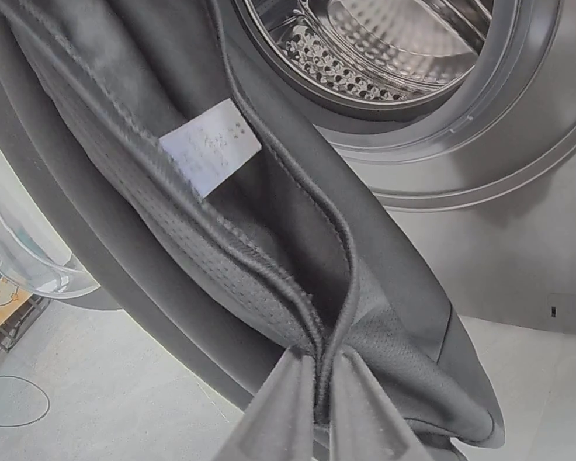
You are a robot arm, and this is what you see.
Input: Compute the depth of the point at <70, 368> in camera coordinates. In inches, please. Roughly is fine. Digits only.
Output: 42
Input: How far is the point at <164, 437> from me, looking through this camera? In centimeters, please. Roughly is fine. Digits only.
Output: 57
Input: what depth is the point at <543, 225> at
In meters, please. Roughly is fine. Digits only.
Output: 0.21
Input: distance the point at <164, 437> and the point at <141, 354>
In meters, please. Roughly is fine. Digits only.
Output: 0.34
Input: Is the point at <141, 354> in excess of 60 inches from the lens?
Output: No.
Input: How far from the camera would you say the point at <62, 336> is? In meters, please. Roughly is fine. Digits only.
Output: 1.32
